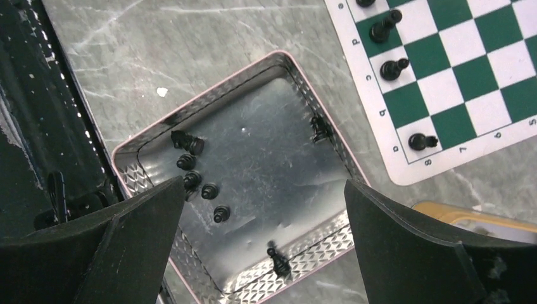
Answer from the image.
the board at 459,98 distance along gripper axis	5.2 inches.
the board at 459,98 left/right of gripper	Right.
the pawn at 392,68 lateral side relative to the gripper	Right.
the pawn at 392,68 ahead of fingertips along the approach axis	5.5 inches.
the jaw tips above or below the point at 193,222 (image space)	Above.
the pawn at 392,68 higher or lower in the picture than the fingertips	Higher.
